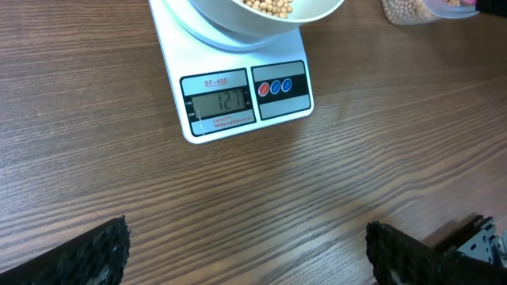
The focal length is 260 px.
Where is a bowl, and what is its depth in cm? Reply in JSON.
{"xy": [227, 12], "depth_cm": 18.4}
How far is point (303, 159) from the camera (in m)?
0.30
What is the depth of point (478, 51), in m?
0.49
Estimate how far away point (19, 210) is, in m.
0.19
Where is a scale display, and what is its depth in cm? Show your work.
Location: (214, 104)
Edge pixels: (194, 108), (243, 98)
Span in the image = sqrt((243 - 194)**2 + (108 - 98)**2) = 50 px
Real span ~ 4.9 cm
Distance from the camera = focal length * real span / span in the image = 260 * 4.9 / 50 = 25.5 cm
